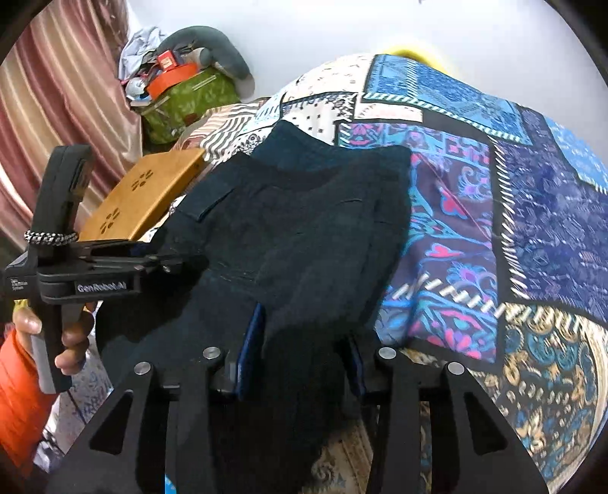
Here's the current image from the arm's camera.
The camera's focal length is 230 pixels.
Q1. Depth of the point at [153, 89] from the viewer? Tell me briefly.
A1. The z-distance from the camera to the point at [153, 89] is 830 millimeters.

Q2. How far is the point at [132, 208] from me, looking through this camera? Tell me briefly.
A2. The depth of the point at [132, 208] is 418 millimeters.

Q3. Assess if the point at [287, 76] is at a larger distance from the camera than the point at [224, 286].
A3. Yes

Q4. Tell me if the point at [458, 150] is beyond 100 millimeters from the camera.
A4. Yes

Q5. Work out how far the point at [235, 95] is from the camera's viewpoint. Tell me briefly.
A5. Along the camera's viewing axis, the point at [235, 95] is 1199 millimeters out.

